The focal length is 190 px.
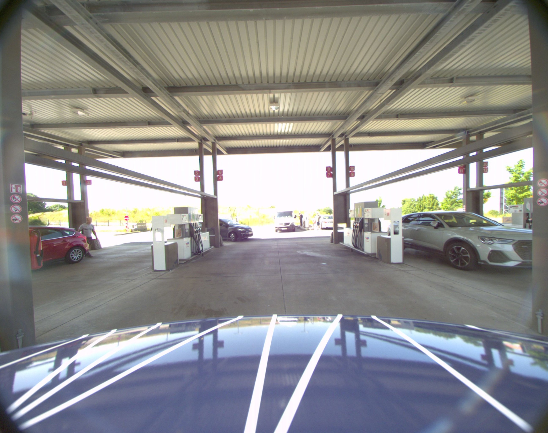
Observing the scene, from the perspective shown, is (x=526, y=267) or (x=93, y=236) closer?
(x=526, y=267)

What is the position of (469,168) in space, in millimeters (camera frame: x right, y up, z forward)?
(3729, 962, 3699)

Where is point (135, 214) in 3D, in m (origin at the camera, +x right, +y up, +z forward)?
(-35.57, 0.93, 48.92)

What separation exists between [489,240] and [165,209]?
60.7 meters

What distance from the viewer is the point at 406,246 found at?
22.7ft

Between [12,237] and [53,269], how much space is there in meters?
7.27

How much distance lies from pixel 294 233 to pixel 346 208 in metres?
8.11

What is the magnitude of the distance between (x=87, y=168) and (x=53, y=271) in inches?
254

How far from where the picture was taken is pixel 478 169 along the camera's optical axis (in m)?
3.65

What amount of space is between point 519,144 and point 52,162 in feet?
20.2

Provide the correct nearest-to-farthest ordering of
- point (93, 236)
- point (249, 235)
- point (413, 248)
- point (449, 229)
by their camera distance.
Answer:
1. point (449, 229)
2. point (413, 248)
3. point (93, 236)
4. point (249, 235)

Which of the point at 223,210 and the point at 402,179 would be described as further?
the point at 223,210

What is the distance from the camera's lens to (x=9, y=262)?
219cm

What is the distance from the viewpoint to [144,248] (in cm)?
1166

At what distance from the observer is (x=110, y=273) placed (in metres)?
6.29

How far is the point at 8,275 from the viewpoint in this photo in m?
2.17

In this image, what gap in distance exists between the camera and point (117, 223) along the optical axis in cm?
4255

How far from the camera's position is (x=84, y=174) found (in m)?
3.09

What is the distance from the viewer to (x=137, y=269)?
22.3 feet

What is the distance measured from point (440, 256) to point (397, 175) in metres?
2.87

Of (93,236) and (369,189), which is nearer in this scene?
(369,189)

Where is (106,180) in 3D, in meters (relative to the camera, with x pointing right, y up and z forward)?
(-3.20, 0.72, 3.66)

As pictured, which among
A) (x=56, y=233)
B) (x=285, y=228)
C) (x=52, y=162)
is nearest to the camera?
(x=52, y=162)
